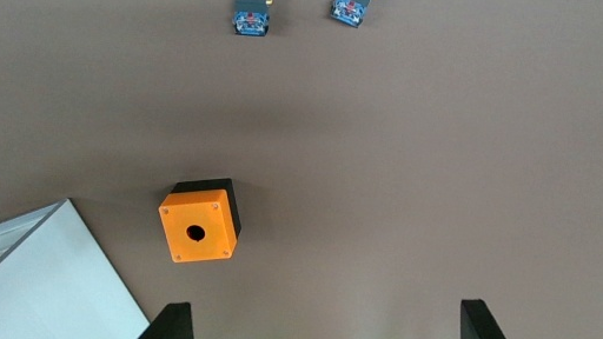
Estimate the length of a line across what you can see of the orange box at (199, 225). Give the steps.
Actual size ~ 9.5 cm
Opposite edges: (196, 182), (203, 259)
Size in pixels = sqrt((203 - 196)**2 + (259 - 182)**2) = 77 px
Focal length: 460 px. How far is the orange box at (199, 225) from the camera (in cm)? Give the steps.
Depth = focal length * actual size / size in pixels = 460 * 9.5 / 77 = 56.8 cm
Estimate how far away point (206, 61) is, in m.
0.523
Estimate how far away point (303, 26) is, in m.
0.512
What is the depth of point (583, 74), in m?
0.542
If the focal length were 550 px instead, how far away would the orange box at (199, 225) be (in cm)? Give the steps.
Depth = focal length * actual size / size in pixels = 550 * 9.5 / 77 = 67.9 cm
